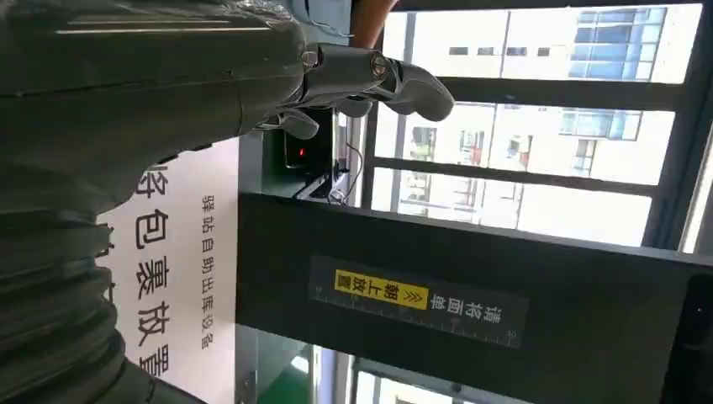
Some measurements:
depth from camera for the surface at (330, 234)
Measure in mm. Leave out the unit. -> 342
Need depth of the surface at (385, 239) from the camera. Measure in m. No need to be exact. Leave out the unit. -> 0.32
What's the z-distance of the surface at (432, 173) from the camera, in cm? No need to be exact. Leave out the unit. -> 289
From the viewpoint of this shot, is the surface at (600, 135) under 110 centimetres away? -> nope
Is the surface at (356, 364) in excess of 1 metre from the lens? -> yep
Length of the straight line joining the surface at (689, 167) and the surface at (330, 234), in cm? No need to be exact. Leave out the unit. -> 275
